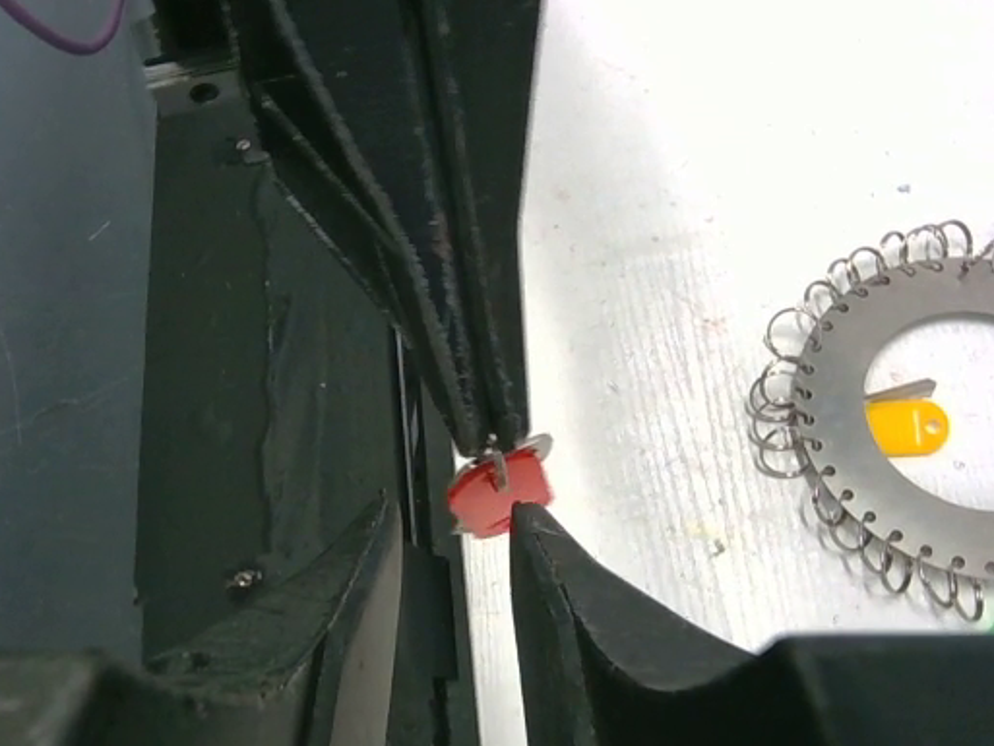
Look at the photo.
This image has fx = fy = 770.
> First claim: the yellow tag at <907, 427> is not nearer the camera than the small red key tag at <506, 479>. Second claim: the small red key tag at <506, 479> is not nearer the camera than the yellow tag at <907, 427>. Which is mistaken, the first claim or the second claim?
The second claim.
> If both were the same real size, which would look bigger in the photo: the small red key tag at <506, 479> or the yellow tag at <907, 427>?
The small red key tag.
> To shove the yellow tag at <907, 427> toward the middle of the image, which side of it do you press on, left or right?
Right.
